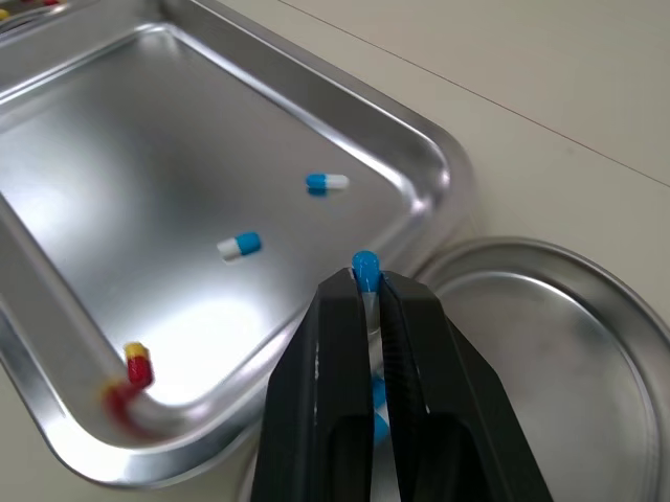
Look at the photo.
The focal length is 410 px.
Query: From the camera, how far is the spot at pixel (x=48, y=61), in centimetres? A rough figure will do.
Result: 28cm
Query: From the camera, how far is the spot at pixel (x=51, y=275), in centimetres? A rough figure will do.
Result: 20cm
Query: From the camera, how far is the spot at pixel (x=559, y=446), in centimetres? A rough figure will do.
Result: 16cm
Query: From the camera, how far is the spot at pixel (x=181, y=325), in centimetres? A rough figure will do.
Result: 18cm
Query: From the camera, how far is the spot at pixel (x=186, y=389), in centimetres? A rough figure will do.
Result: 17cm
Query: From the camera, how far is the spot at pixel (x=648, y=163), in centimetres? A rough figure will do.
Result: 23cm
